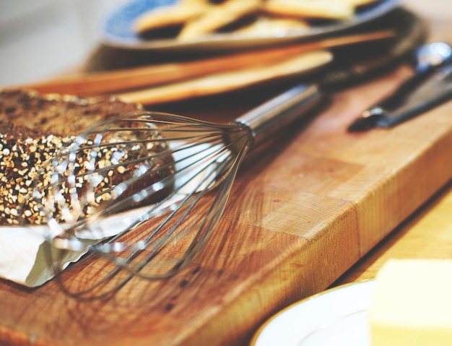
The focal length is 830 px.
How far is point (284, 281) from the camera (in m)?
0.598
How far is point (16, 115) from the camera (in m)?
0.777
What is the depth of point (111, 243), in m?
0.645
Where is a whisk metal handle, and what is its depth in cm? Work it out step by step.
Pixel: (280, 111)
Edge pixels: (249, 128), (318, 89)
Apparent span = √((318 - 249)² + (128 - 89)²) = 79 px
Real span ≈ 7.5 cm
Distance from the camera = focal length × real span / apparent span = 830 × 7.5 / 79 = 78.8 cm
